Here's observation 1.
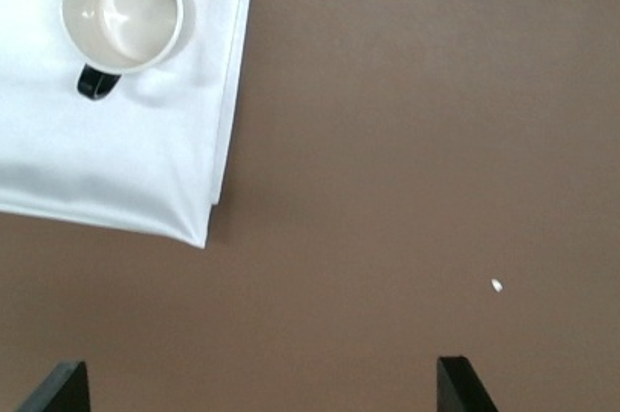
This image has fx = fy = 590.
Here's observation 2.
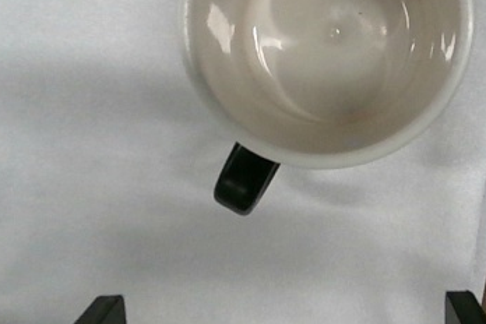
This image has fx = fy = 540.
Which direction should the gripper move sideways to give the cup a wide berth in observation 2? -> Left.
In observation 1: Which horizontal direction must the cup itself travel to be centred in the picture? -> Right.
